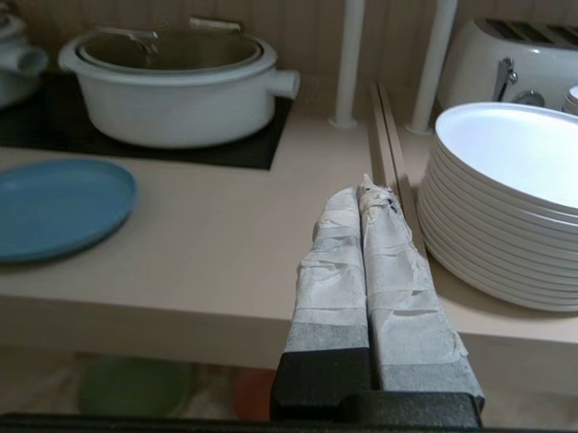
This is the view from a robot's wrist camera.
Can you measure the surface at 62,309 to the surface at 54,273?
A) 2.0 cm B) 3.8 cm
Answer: B) 3.8 cm
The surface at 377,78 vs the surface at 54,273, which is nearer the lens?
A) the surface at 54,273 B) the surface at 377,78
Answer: A) the surface at 54,273
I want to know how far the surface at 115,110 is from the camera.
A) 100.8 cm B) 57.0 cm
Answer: B) 57.0 cm
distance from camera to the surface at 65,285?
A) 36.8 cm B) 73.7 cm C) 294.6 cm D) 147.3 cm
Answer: A) 36.8 cm
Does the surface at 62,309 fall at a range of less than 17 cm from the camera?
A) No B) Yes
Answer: A) No
